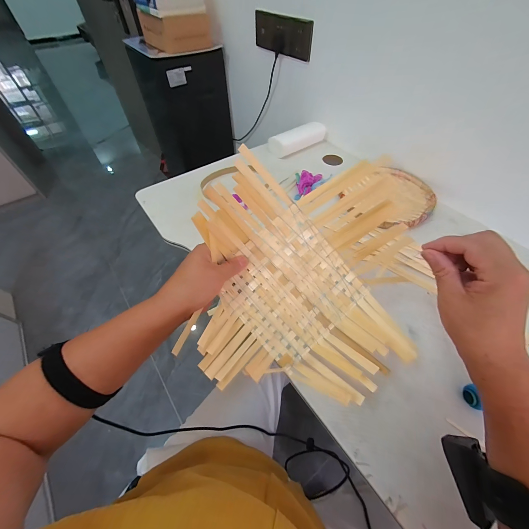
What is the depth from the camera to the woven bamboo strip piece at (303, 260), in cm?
30.0
